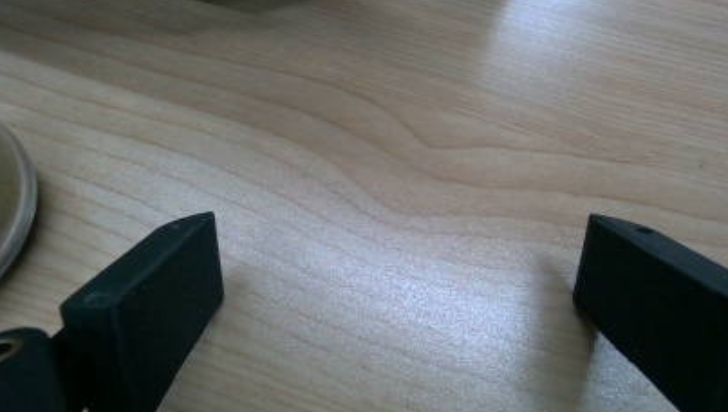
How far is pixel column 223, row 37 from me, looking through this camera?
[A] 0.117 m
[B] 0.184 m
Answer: [B] 0.184 m
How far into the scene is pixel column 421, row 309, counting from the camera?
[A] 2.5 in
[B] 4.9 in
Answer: [B] 4.9 in
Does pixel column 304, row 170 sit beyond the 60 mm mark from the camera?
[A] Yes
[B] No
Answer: [A] Yes
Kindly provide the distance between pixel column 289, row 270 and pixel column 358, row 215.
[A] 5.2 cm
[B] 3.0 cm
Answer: [B] 3.0 cm
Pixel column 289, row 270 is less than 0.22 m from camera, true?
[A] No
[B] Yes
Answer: [B] Yes
